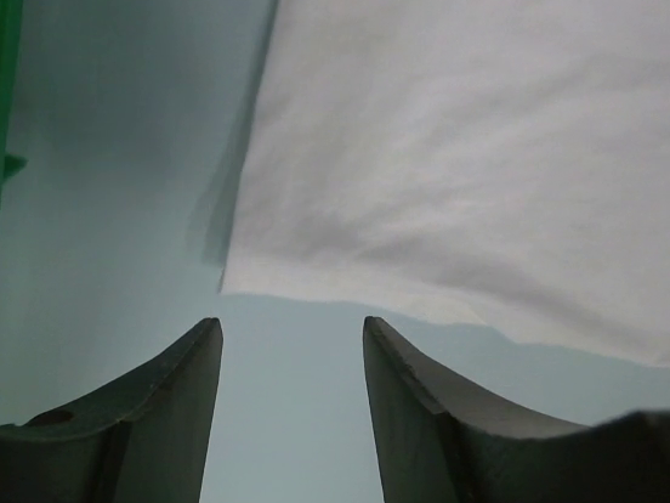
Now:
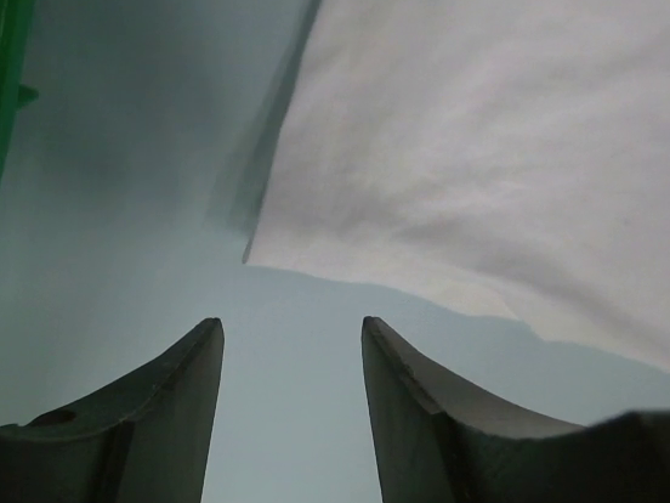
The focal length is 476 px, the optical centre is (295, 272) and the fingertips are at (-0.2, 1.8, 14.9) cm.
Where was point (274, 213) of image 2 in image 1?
[242, 245]
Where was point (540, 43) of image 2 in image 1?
[472, 76]
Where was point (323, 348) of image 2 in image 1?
[303, 362]
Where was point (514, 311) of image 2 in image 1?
[482, 318]
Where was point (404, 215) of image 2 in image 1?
[364, 238]
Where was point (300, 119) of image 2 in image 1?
[258, 162]
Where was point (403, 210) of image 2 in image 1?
[362, 234]
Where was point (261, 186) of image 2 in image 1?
[229, 222]
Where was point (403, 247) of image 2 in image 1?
[366, 267]
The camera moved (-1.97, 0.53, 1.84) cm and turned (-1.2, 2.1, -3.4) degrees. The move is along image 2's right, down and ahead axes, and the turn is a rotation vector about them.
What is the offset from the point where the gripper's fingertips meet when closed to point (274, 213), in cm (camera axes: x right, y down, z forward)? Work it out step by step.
In image 1: (242, 245)
Lens distortion: small
Corrected for the turn = (242, 245) rotated by (1.2, -2.1, 3.4) degrees = (226, 231)
Parallax in x = 226 − 274 = -48 px
Pixels from centre = 226 − 295 = -69 px
Depth = (focal length × move right − pixels from centre × move ahead) / parallax = (476 × (-1.97) − (-69) × 1.84) / (-48) = (-937.72 − (-126.96)) / (-48) = -810.76 / (-48) = 16.9 cm
Right of the camera = (x − centre x) × depth / focal length = (274 − 295) × 16.9 / 476 = -0.7 cm
Down from the camera = (y − centre y) × depth / focal length = (213 − 272) × 16.9 / 476 = -2.1 cm
Offset = (right, down, depth) − fingertips = (-0.7, -2.1, 16.9) − (-0.2, 1.8, 14.9) = (-0.5, -3.9, 2.0) cm
If I closed now, would that point be between the fingertips? no
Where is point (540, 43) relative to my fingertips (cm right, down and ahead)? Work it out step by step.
In image 1: (472, 76)
Lens distortion: small
Corrected for the turn = (472, 76) rotated by (1.2, -2.1, 3.4) degrees = (465, 77)
Parallax in x = 465 − 540 = -75 px
Pixels from centre = 465 − 295 = 170 px
Depth = (focal length × move right − pixels from centre × move ahead) / parallax = (476 × (-1.97) − 170 × 1.84) / (-75) = (-937.72 − 312.8) / (-75) = -1250.52 / (-75) = 16.7 cm
Right of the camera = (x − centre x) × depth / focal length = (540 − 295) × 16.7 / 476 = 8.6 cm
Down from the camera = (y − centre y) × depth / focal length = (43 − 272) × 16.7 / 476 = -8.0 cm
Offset = (right, down, depth) − fingertips = (8.6, -8.0, 16.7) − (-0.2, 1.8, 14.9) = (8.8, -9.8, 1.8) cm
If I closed now, would that point be between the fingertips? no
